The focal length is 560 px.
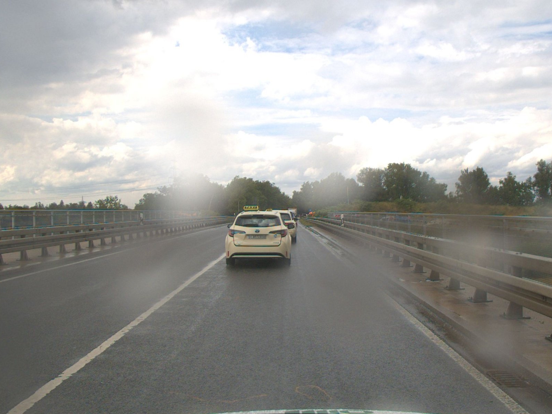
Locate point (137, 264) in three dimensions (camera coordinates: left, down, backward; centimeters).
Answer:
(379, 149, -1543)

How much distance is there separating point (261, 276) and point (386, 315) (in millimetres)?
5315

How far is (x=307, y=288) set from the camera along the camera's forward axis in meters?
10.8

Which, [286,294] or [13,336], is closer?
[13,336]

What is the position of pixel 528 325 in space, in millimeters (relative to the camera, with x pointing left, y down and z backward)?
(-3102, 1392, -6720)

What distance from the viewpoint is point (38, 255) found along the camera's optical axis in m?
17.2

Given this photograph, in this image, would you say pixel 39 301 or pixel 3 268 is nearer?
pixel 39 301

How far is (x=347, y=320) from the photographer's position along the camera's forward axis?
7667mm

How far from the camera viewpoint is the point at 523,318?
279 inches

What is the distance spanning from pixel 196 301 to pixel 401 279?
4514 mm

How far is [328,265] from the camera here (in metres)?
15.2

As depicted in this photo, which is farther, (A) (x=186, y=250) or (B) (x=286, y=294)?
(A) (x=186, y=250)

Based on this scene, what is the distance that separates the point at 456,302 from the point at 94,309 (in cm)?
551

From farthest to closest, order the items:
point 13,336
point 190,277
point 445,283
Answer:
point 190,277
point 445,283
point 13,336

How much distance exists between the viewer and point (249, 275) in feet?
42.2

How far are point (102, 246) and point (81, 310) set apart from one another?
547 inches

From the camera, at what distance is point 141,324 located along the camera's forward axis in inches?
289

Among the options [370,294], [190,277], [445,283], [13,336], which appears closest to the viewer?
[13,336]

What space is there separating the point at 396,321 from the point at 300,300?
216 centimetres

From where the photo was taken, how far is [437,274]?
11.2m

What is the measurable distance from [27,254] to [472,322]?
41.4ft

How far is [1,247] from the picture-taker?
45.4ft

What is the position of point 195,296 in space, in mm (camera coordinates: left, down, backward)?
(1392, 1484, -9785)
